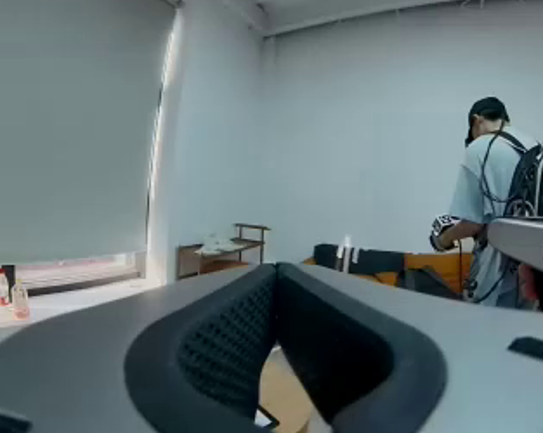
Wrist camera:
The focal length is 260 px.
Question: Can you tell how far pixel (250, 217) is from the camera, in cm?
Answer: 295.6cm

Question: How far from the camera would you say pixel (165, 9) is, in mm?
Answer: 1670mm

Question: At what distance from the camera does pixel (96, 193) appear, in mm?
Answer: 1652mm

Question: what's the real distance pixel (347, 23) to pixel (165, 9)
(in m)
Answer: 1.854m

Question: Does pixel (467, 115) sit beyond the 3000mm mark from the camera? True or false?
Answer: false

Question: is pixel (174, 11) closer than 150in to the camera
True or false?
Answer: true

